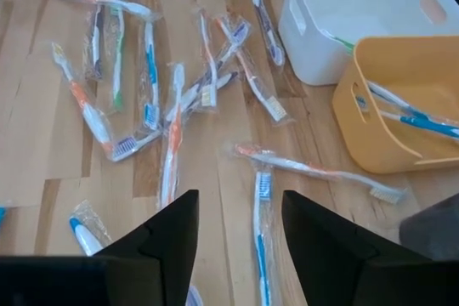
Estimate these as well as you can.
* **fingertip-to-orange bin located at (429, 68) distance:** 0.373m
